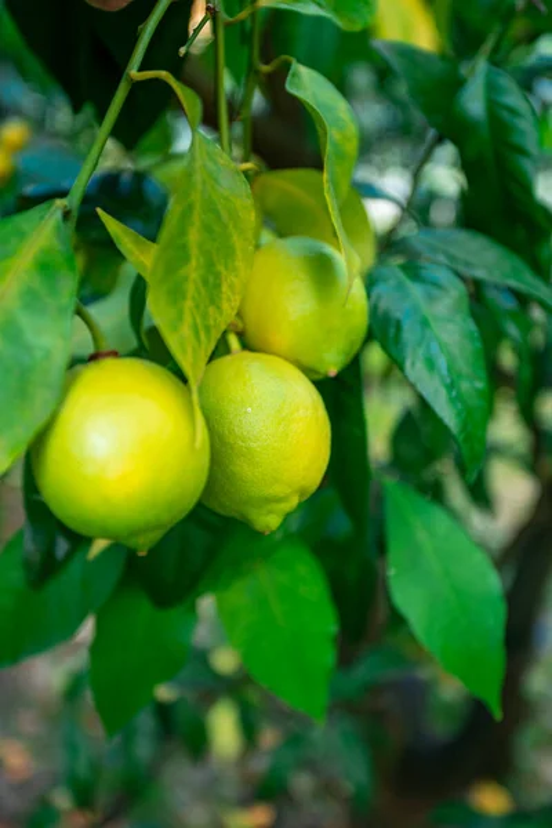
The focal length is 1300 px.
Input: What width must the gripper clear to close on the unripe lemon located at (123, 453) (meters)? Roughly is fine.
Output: 0.07 metres
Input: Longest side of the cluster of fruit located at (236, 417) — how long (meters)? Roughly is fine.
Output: 0.16 metres
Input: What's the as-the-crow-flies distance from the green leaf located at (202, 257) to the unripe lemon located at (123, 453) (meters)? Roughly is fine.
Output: 0.08 metres
